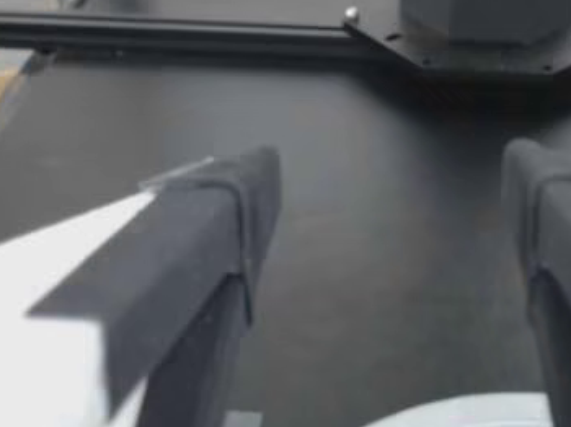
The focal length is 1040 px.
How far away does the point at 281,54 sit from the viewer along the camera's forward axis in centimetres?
72.5

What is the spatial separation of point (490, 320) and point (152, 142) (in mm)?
249

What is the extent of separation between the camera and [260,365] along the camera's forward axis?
0.496 m

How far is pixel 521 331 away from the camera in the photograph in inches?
19.82

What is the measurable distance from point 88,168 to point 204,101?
0.097 m

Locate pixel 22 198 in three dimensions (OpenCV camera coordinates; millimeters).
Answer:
(-151, -9, 611)

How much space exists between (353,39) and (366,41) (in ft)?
0.055

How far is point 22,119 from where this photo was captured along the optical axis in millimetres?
677

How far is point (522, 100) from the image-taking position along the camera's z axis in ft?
2.203

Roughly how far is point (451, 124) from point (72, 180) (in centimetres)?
23.4

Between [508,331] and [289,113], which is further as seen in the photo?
[289,113]

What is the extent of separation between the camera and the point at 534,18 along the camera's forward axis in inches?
25.91

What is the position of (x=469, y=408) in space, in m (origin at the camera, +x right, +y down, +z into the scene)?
(0.080, 0.085, 0.453)

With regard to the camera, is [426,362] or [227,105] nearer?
[426,362]

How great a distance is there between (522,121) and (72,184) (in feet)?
0.917

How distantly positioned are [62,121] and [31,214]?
0.096m

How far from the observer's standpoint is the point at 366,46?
701mm

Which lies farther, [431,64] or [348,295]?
[431,64]

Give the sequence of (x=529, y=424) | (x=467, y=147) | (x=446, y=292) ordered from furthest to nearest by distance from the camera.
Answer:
(x=467, y=147), (x=446, y=292), (x=529, y=424)

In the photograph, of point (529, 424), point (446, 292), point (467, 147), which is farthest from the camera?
point (467, 147)

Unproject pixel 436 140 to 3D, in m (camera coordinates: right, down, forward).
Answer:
(0.093, -0.045, 0.638)

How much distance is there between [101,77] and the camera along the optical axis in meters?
0.717

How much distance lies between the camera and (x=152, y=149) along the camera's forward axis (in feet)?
2.118
